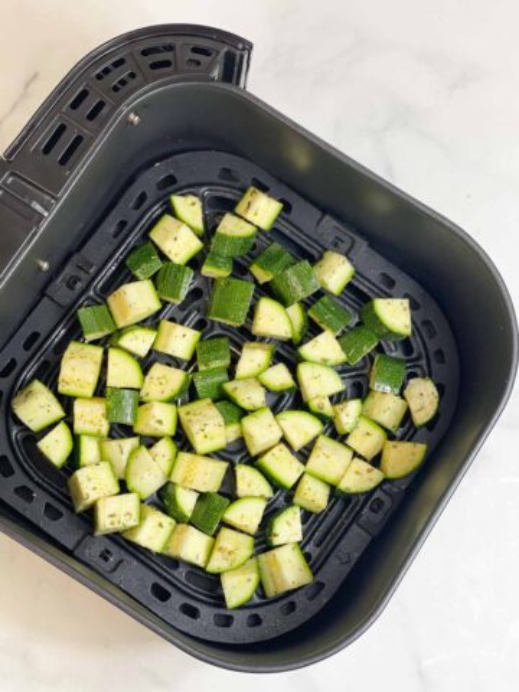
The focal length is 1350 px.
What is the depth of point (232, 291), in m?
0.65
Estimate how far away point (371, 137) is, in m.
0.72
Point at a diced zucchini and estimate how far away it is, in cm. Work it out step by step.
Position in the image: (80, 369)
Edges: (71, 395), (88, 343)
Size in the image = sqrt((88 - 71)**2 + (395 - 343)**2) = 55 px
Physical size ~ 2.6 cm
Depth = focal length * physical size / size in the image = 1350 * 2.6 / 55 = 63.8 cm
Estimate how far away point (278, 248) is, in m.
0.66
